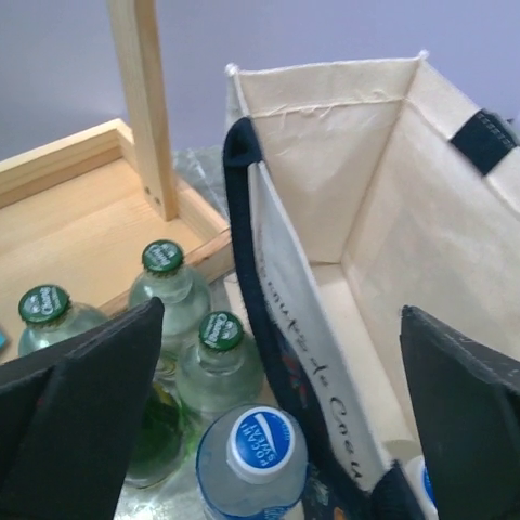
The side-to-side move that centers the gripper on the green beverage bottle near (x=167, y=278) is 8.2 centimetres left.
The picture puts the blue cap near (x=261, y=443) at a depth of 18.6 centimetres.
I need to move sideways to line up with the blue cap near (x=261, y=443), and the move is 1.0 centimetres left.
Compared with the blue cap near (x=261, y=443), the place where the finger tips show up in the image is higher.
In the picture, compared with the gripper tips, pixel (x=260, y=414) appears lower.
